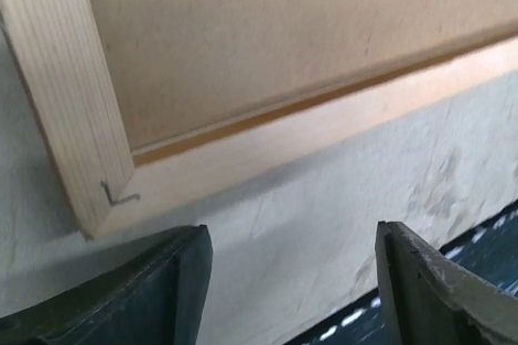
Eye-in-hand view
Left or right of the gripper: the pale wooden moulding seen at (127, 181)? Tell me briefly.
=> Hmm, left.
